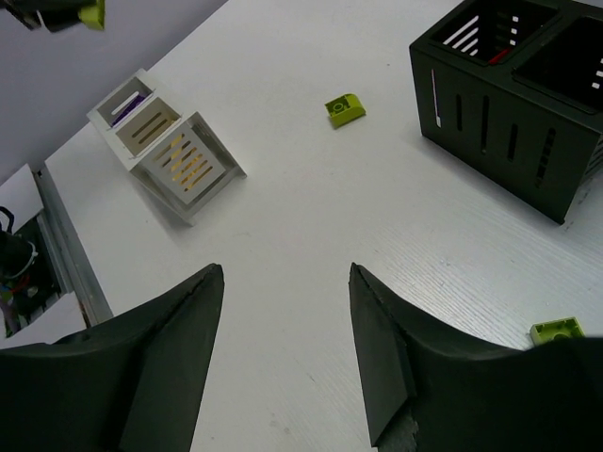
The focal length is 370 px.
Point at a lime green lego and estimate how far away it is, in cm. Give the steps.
Location: (346, 108)
Endpoints: (330, 116), (359, 102)
Apparent size = √((359 - 330)² + (116 - 102)²) = 32 px
Physical size ≈ 4.4 cm
Distance from the camera = focal length × physical size / apparent size = 370 × 4.4 / 32 = 50.9 cm
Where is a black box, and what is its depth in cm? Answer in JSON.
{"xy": [507, 71], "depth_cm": 30.0}
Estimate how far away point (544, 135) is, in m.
0.290
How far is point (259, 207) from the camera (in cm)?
50.0
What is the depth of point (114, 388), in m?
0.064
